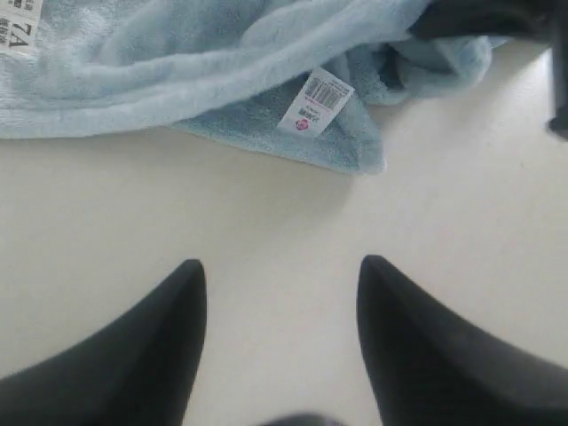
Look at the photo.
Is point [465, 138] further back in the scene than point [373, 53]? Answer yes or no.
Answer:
Yes.
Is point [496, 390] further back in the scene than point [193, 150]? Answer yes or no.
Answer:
No.
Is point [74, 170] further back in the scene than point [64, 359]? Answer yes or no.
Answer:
Yes.
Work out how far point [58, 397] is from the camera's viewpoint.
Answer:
Maybe 5.4 centimetres.
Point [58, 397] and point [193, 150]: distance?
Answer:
Around 23.4 centimetres, point to point.
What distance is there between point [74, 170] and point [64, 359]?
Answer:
It's about 20.7 centimetres.
